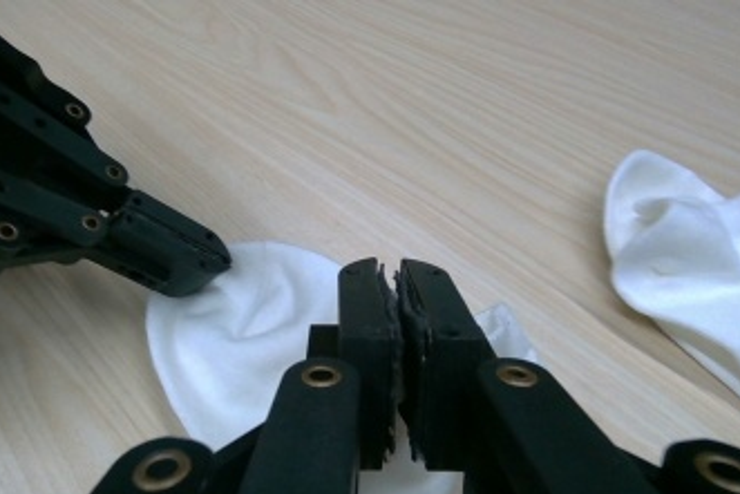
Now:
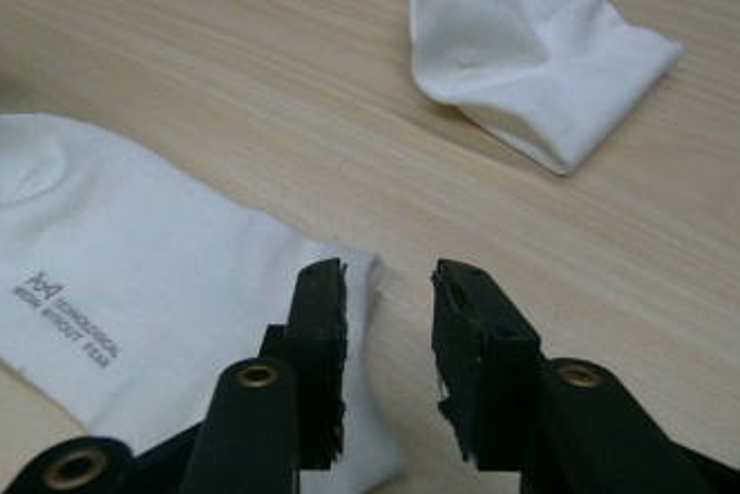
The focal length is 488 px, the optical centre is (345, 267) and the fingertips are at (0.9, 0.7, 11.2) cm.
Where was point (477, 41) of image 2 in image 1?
[682, 256]
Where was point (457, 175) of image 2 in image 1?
[649, 391]
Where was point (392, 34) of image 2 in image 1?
[570, 210]
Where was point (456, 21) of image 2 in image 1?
[669, 239]
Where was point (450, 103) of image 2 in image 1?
[647, 314]
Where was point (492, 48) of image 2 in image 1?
[695, 262]
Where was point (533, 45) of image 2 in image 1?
[734, 265]
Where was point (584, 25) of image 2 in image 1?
out of view
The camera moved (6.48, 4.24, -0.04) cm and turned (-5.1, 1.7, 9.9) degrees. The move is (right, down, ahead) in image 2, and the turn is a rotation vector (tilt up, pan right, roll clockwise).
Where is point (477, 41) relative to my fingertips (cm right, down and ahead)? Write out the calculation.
In image 1: (682, 256)
Lens distortion: small
Without the rotation = (682, 256) rotated by (5.1, -1.7, -9.9) degrees = (654, 157)
Shift in x = 654 - 477 = 177 px
Pixels from centre = 654 - 345 = 309 px
Depth = (focal length * move right - pixels from centre * move ahead) / shift = (488 * 6.48 - 309 * (-0.04)) / 177 = (3162.24 - (-12.36)) / 177 = 3174.6 / 177 = 17.9 cm
Right of the camera = (x - centre x) * depth / focal length = (477 - 345) * 17.9 / 488 = 4.8 cm
Down from the camera = (y - centre y) * depth / focal length = (41 - 267) * 17.9 / 488 = -8.3 cm
Offset = (right, down, depth) - fingertips = (4.8, -8.3, 17.9) - (0.9, 0.7, 11.2) = (3.9, -9.0, 6.7) cm
Would the fingertips close on that exact spot? no
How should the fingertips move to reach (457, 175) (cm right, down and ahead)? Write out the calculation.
In image 1: (649, 391)
Lens distortion: small
Without the rotation = (649, 391) rotated by (5.1, -1.7, -9.9) degrees = (638, 293)
Shift in x = 638 - 457 = 181 px
Pixels from centre = 638 - 345 = 293 px
Depth = (focal length * move right - pixels from centre * move ahead) / shift = (488 * 6.48 - 293 * (-0.04)) / 181 = (3162.24 - (-11.72)) / 181 = 3173.96 / 181 = 17.5 cm
Right of the camera = (x - centre x) * depth / focal length = (457 - 345) * 17.5 / 488 = 4.0 cm
Down from the camera = (y - centre y) * depth / focal length = (175 - 267) * 17.5 / 488 = -3.3 cm
Offset = (right, down, depth) - fingertips = (4.0, -3.3, 17.5) - (0.9, 0.7, 11.2) = (3.1, -4.0, 6.3) cm
Would the fingertips close on that exact spot? no
